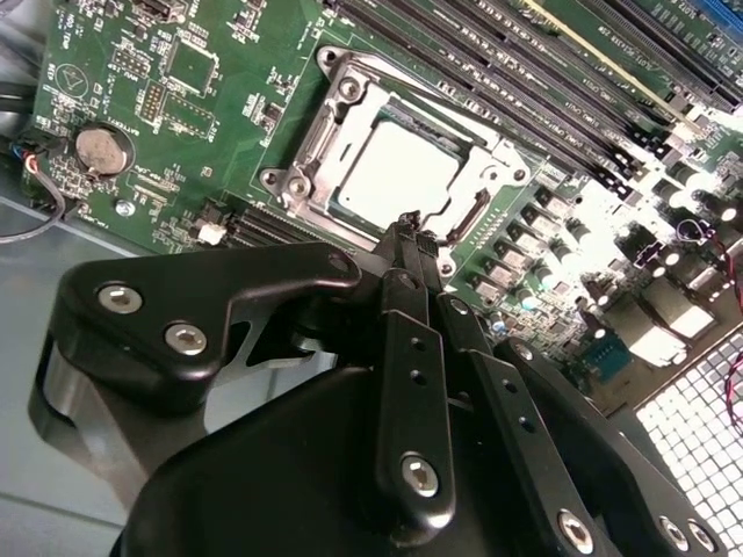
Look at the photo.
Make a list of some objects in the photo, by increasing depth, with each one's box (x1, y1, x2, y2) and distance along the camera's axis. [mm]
black RAM slot: [604, 0, 743, 106]; 161 mm
black RAM slot: [578, 0, 738, 113]; 171 mm
green motherboard: [35, 0, 743, 360]; 183 mm
black RAM slot: [431, 0, 630, 136]; 186 mm
black RAM slot: [378, 0, 616, 160]; 189 mm
black RAM slot: [337, 2, 591, 173]; 196 mm
white metal mesh grille: [637, 331, 743, 557]; 206 mm

